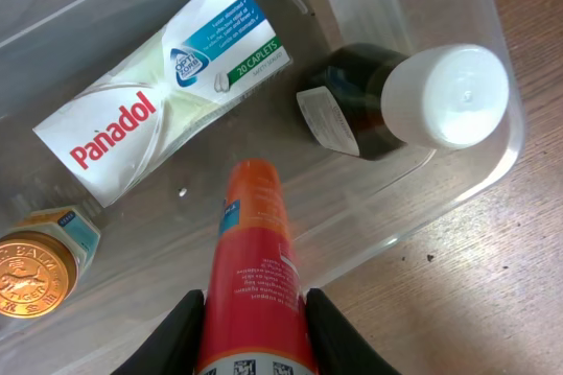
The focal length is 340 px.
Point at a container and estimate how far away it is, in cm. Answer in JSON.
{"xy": [5, 75], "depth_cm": 18.2}
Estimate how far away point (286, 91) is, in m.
0.20
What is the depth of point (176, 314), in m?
0.08
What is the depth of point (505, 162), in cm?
22.9
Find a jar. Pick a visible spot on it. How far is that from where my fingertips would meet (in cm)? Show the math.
Where the fingertips would meet: pixel (255, 307), depth ≈ 9.5 cm
Jar: pixel (31, 268), depth ≈ 14.9 cm
Forward = object depth - fingertip depth = 14.9 - 9.5 = 5.4 cm
Right of the fingertips ≈ -10.0 cm
Down from the fingertips ≈ 0.3 cm
Total distance = √(forward² + right² + down²) = √(5.4² + (-10.0)² + 0.3²) = 11.4 cm
